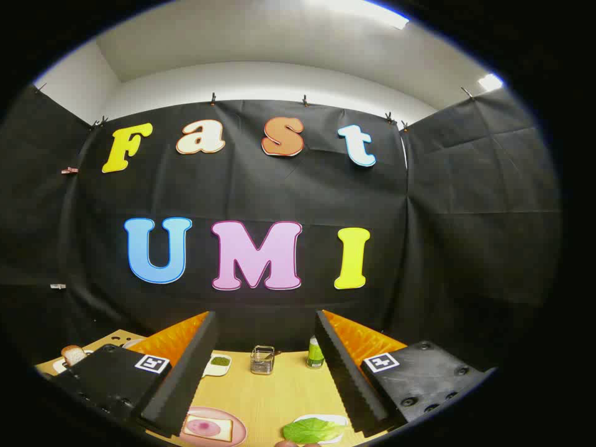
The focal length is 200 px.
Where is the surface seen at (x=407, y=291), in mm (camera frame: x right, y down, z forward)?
(557, 372, 856)

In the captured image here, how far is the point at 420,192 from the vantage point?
3.059ft

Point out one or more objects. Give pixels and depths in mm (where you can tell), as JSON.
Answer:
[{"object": "pink plate", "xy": [237, 428]}, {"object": "small white tray", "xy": [330, 418]}, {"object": "green can", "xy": [315, 352], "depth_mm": 538}, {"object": "wire holder", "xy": [262, 360]}]

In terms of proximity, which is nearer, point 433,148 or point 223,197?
point 223,197

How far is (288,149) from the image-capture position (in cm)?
89.0

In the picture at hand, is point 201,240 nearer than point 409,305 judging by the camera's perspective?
Yes

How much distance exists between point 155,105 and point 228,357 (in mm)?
1589

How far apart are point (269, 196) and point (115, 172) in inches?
32.14

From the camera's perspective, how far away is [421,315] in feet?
2.488

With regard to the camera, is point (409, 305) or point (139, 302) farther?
point (409, 305)

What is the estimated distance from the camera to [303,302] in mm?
779

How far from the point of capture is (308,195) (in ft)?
2.818

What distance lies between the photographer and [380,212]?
3.048 feet

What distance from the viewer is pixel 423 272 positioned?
0.836 m

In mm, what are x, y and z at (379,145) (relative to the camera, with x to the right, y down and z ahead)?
(469, -502, 1013)

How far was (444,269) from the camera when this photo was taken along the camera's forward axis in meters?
0.739

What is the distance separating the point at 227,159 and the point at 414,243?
995mm

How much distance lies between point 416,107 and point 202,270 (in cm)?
208.9
